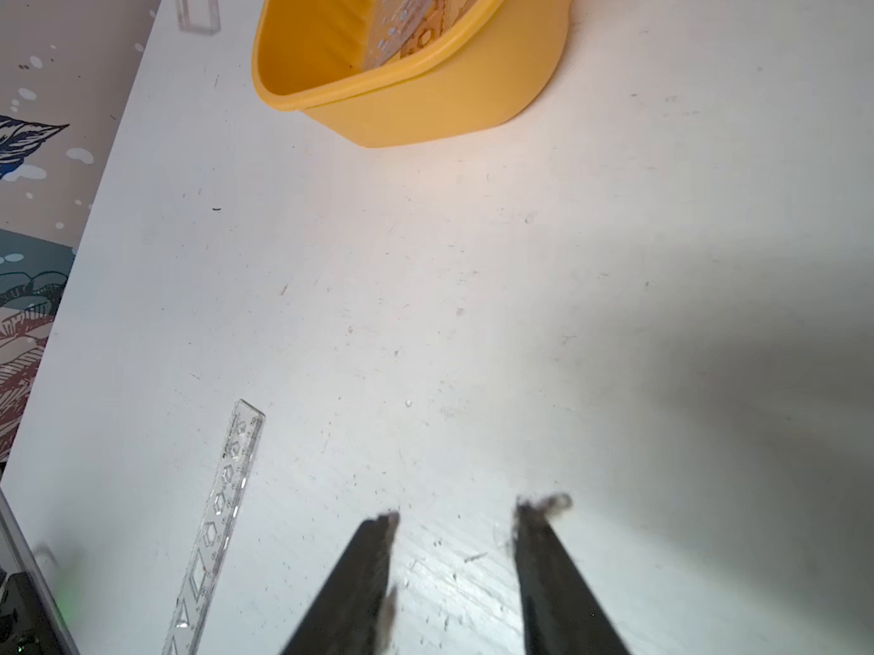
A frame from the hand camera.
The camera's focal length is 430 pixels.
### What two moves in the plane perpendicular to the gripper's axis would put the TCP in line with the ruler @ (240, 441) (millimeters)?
Left 126 millimeters, then down 101 millimeters

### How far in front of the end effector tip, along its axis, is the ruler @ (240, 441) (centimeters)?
13.2 centimeters

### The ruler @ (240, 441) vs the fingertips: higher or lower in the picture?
Higher

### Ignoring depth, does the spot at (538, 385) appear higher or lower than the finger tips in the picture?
Higher

